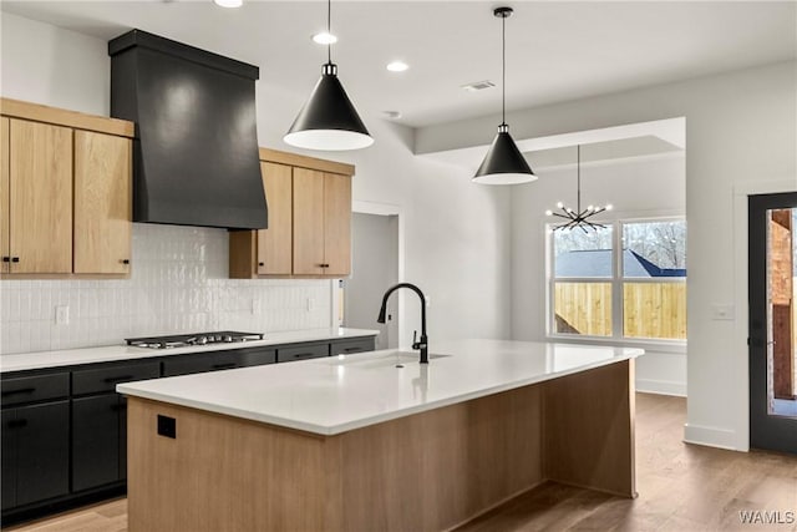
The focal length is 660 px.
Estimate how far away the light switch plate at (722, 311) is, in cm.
516.4
